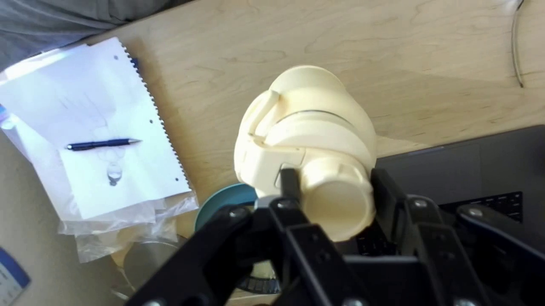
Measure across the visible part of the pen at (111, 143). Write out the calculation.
Real size ≈ 13.7 cm
Endpoints: (66, 148), (141, 140)
Size in the image = sqrt((141 - 66)^2 + (148 - 140)^2) = 75 px
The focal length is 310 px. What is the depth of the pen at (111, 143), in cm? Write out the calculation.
Depth = focal length * real size / size in the image = 310 * 13.7 / 75 = 56.6 cm
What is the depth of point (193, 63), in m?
0.49
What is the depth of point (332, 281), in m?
0.08
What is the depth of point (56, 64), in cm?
46.6
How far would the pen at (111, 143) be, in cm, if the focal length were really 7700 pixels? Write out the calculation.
Depth = focal length * real size / size in the image = 7700 * 13.7 / 75 = 1406.5 cm
